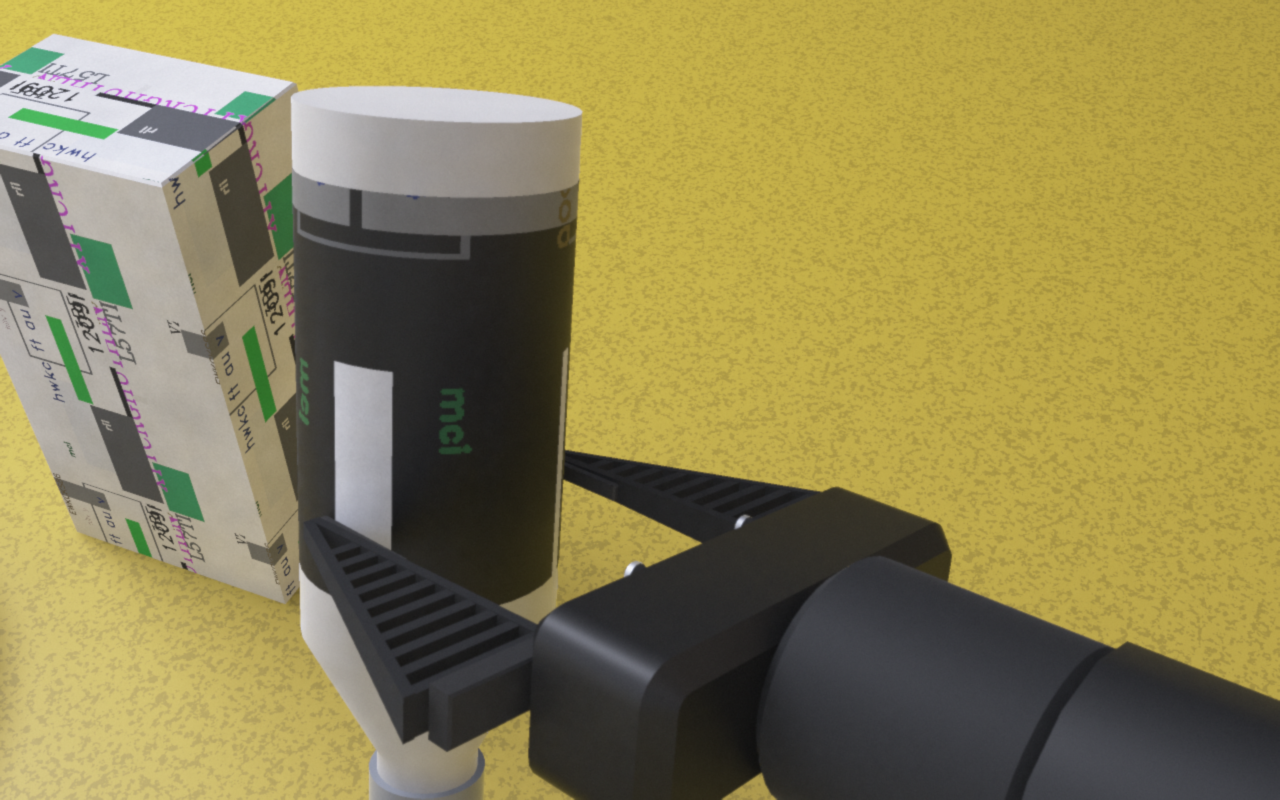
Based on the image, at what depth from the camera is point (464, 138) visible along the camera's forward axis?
0.848 feet

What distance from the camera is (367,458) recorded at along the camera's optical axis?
0.280 meters

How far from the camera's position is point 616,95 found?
742 millimetres

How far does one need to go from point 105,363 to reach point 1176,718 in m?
0.336

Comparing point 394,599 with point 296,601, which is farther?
point 296,601

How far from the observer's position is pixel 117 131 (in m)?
0.369

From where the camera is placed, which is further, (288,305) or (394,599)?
(288,305)

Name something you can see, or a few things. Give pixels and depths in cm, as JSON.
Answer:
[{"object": "bottle", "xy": [432, 362], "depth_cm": 27.2}]

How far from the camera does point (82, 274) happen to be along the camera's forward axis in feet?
1.265

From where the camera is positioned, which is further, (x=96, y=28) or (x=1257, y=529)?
(x=96, y=28)

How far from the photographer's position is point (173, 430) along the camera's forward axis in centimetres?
41.8

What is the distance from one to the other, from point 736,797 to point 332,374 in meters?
0.199

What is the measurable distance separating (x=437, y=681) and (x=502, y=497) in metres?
0.072

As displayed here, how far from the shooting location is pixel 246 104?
38.0 centimetres

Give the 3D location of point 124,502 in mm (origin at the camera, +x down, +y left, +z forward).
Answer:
(36, 182, 459)

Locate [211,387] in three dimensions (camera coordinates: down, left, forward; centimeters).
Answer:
(-0.4, 13.0, 39.5)

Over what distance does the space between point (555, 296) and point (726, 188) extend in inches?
15.50

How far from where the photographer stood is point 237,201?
0.379 metres
